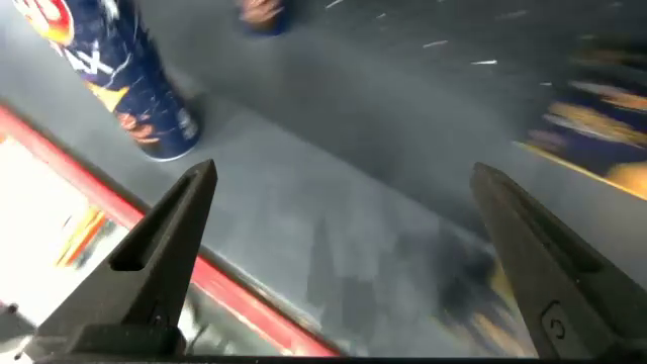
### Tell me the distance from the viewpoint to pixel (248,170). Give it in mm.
320 millimetres

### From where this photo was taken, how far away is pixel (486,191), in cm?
11 centimetres

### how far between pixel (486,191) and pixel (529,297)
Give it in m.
0.04 metres

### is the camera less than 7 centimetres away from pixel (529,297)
no

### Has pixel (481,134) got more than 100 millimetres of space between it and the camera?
yes

